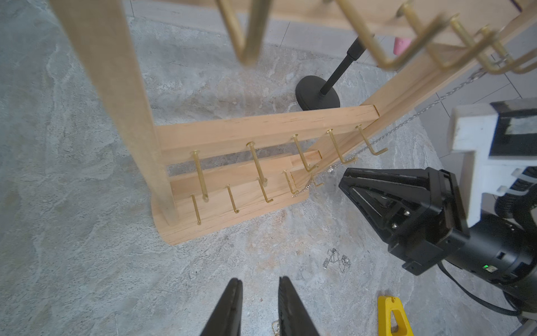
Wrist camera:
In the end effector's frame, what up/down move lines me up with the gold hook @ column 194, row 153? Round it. Up: 5 centimeters
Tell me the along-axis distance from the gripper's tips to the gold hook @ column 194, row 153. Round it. 5 centimeters
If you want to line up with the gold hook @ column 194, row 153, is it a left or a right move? Left
